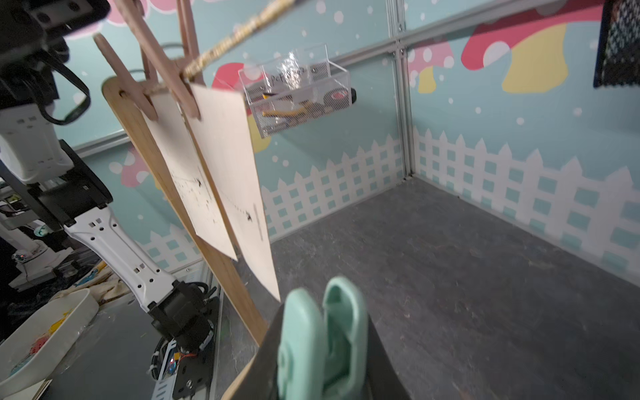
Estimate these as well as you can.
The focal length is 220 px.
(1) What's the straight distance from the spot at <348, 215> over to the spot at <329, 247> (centimetres)? Number only.
Solution: 14.2
(2) Estimate how far from the lens the spot at <348, 215> is. [centimetres] Number only.
Solution: 73.5
(3) How far is the spot at <373, 290> located from the spot at <495, 262> (centimetres)? Number only.
Solution: 25.3
(4) How far away from the viewer does the spot at <150, 139> sit (centimetres)? Number only.
Solution: 24.0
(5) Which has the larger distance to the camera, the spot at <373, 290> or the spot at <329, 247>?
Solution: spot at <329, 247>
(6) From the camera, how far is the spot at <244, 368> (centimetres)? Number only.
Solution: 40.8
(7) Which is farther out, the spot at <495, 262> or the spot at <165, 244>?
Solution: spot at <165, 244>
(8) Length of the straight line joining the spot at <244, 368> and the spot at <165, 244> (centimetres)? Number only.
Solution: 49.3
